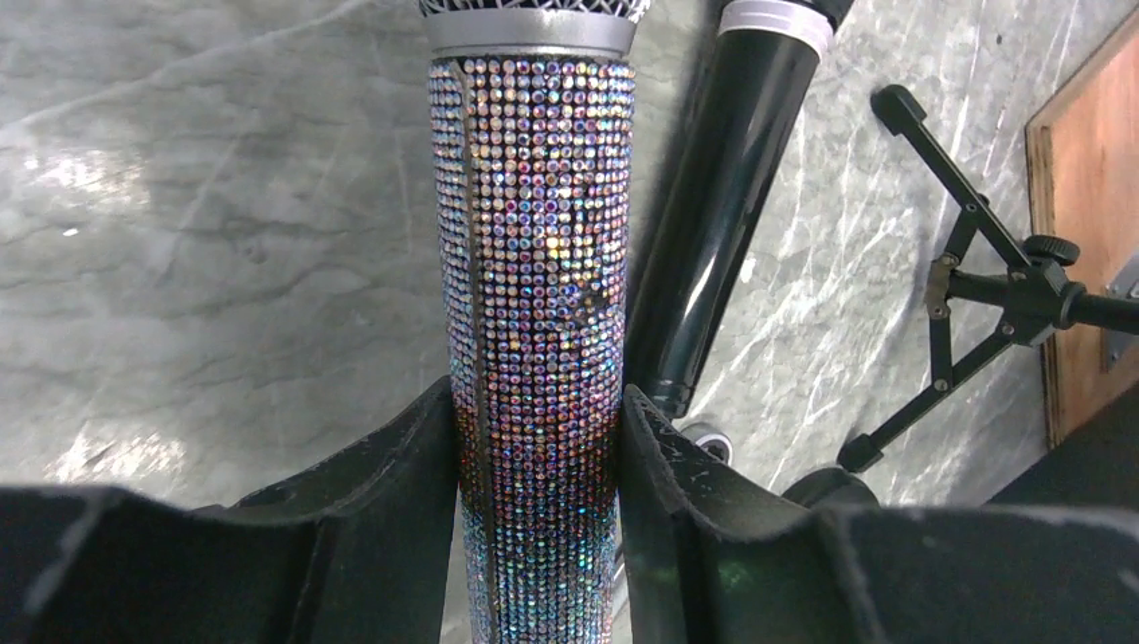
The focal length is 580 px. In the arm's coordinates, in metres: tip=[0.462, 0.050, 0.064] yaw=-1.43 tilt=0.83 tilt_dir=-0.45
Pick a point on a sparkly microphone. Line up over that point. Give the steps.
Sparkly microphone: pixel (532, 77)
Spot straight below the gripper: (469, 347)
Gap right in the image ≈ -0.024 m, after correcting for the viewing angle (in raw pixels, the point is right of the landing spot)
Gap up in the image ≈ 0.068 m
Image right, in the arm's axes = (cos(yaw), sin(yaw)) = (cos(-1.43), sin(-1.43)) = (0.140, -0.990)
Image up, in the arm's axes = (-sin(yaw), cos(yaw)) = (0.990, 0.140)
Move = gap right × image right + gap up × image up = -0.024 × (0.140, -0.990) + 0.068 × (0.990, 0.140) = (0.064, 0.033) m
Target = tip + move = (0.462, 0.050) + (0.064, 0.033) = (0.526, 0.083) m
Distance to move = √(0.064² + 0.033²) = 0.072 m
Lined up to begin with (within 0.02 m)? 0.072 ≥ 0.02, so no
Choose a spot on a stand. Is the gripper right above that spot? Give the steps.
Stand: pixel (1045, 302)
Spot straight below the gripper: (469, 347)
Gap right in the image ≈ 0.253 m
Gap up in the image ≈ 0.005 m
Image right, in the arm's axes = (cos(yaw), sin(yaw)) = (cos(-1.43), sin(-1.43)) = (0.140, -0.990)
Image up, in the arm's axes = (-sin(yaw), cos(yaw)) = (0.990, 0.140)
Move = gap right × image right + gap up × image up = 0.253 × (0.140, -0.990) + 0.005 × (0.990, 0.140) = (0.040, -0.250) m
Target = tip + move = (0.462, 0.050) + (0.040, -0.250) = (0.502, -0.200) m
Distance to move = √(0.040² + (-0.250)²) = 0.253 m
Lined up (within 0.02 m)? 0.253 ≥ 0.02, so no
